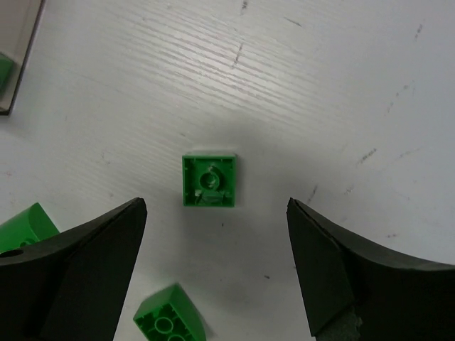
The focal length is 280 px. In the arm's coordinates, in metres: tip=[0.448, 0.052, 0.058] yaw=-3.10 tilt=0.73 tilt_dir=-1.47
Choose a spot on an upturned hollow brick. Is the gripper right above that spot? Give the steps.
Upturned hollow brick: at (207, 181)
Going straight down, the gripper lands at: (219, 195)
Offset right in the picture: about -0.008 m
Offset up in the picture: about 0.009 m
Picture right, in the arm's axes = (cos(yaw), sin(yaw)) = (cos(-3.10), sin(-3.10)) = (-0.999, -0.042)
Picture up, in the arm's axes = (-sin(yaw), cos(yaw)) = (0.042, -0.999)
Move = offset right * picture right + offset up * picture up = -0.008 * (-0.999, -0.042) + 0.009 * (0.042, -0.999) = (0.008, -0.009) m
Goal = tip + move = (0.448, 0.052) + (0.008, -0.009) = (0.456, 0.043) m
Distance to move = sqrt(0.008^2 + (-0.009)^2) = 0.012 m
Lined up (within 0.02 m)? 0.012 < 0.02, so yes
